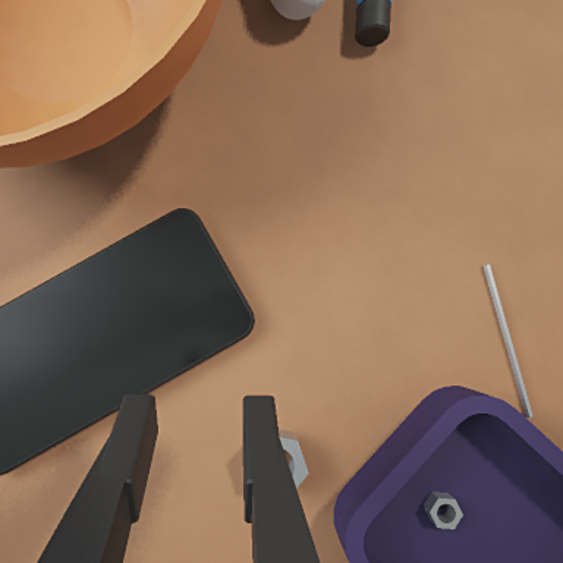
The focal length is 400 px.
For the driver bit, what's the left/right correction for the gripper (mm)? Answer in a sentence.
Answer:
The lateral offset of the driver bit from the gripper fingertips is 141 mm right.
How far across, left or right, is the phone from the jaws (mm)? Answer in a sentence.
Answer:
Laterally, the phone lies away from the gripper tips by 57 mm left.
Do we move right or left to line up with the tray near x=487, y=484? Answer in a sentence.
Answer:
To grasp the tray, the jaws have to slide right.
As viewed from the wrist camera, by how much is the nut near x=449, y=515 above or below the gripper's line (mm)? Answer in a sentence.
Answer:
The up/down move of the end effector in its own frame that lines it up with the nut near x=449, y=515 is 85 mm down.
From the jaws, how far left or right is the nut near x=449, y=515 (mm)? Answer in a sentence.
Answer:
In the left-right direction, the nut near x=449, y=515 is displaced from the claw by 108 mm right.
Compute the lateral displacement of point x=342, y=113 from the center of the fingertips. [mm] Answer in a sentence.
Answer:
Relative to the jaws, the side-to-side position of point x=342, y=113 is 65 mm right.
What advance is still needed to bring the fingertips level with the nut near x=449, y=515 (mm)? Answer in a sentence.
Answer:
Along where the gripper points, the separation between its tips and the nut near x=449, y=515 is 25 mm.
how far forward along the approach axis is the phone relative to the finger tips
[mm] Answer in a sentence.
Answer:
The approach-axis offset between the TCP and the phone is 64 mm.
